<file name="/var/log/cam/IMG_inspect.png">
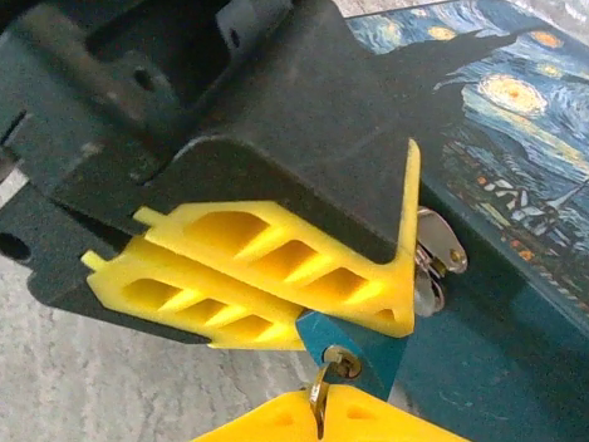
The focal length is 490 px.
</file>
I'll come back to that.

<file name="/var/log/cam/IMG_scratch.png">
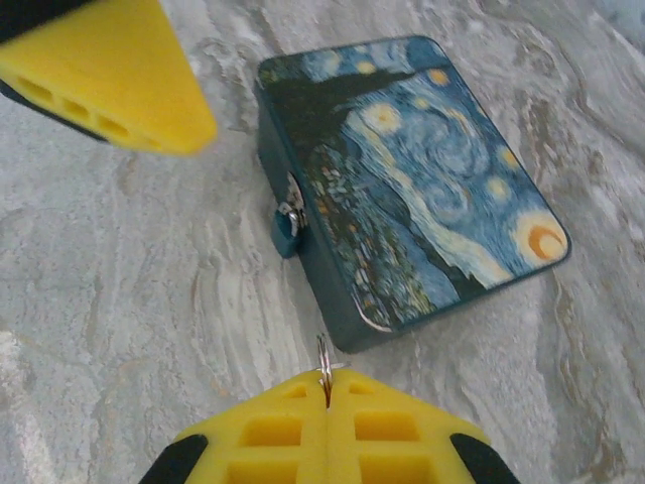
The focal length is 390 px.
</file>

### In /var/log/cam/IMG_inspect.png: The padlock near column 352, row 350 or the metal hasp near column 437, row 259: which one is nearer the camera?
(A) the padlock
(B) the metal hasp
A

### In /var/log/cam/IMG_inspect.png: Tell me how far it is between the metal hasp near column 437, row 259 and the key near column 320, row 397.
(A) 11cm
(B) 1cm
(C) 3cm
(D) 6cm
D

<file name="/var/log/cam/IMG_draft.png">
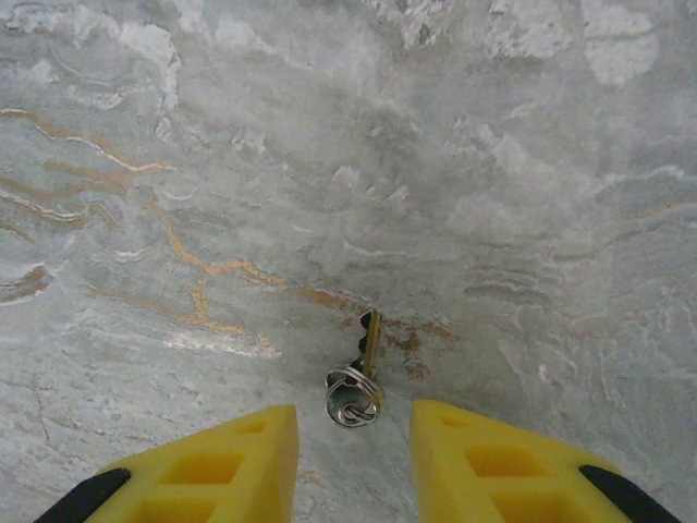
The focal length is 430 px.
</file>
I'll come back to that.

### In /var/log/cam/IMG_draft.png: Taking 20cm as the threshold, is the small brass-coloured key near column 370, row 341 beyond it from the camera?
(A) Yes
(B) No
B

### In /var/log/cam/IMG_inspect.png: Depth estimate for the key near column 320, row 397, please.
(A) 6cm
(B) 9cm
B

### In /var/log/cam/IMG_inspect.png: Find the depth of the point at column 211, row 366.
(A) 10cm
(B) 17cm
B

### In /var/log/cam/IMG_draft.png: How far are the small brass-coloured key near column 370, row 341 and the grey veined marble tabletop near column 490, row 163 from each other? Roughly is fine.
5cm.

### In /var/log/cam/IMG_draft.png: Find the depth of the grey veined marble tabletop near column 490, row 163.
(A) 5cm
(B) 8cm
B

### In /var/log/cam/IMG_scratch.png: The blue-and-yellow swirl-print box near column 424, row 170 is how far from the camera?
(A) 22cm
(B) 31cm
A

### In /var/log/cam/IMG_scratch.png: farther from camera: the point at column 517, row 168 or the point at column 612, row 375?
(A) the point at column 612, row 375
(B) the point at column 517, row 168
A

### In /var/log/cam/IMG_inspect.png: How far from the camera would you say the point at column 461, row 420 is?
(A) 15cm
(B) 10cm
A

